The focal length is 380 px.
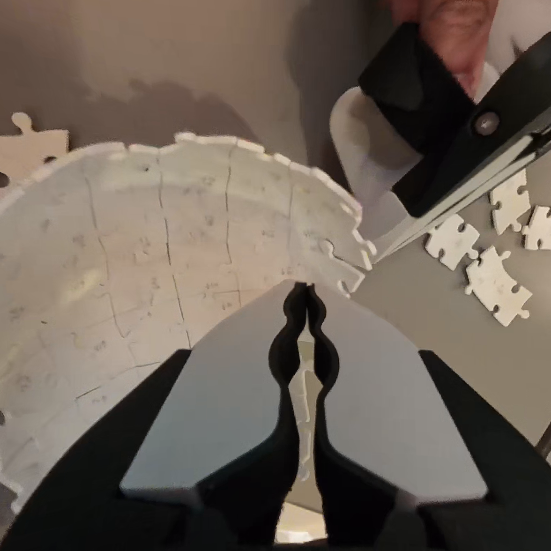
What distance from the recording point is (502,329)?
0.807 ft

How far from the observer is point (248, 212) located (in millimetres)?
130

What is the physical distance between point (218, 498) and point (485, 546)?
4.2 centimetres

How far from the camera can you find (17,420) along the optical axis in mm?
121

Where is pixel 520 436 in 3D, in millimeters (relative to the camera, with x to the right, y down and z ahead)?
(48, 31, 66)

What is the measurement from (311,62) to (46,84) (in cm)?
10.6

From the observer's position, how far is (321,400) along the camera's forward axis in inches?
3.06

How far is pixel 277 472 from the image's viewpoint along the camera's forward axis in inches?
2.61

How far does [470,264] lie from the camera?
0.732 ft

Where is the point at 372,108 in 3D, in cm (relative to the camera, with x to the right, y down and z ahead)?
(3.8, -6.2, 14.7)

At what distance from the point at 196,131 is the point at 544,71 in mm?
127

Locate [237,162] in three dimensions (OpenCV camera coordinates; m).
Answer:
(-0.010, -0.032, 0.116)

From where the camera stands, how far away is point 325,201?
11.8cm

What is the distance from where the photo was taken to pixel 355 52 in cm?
18.4

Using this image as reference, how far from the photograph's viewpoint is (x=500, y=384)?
25.7 cm
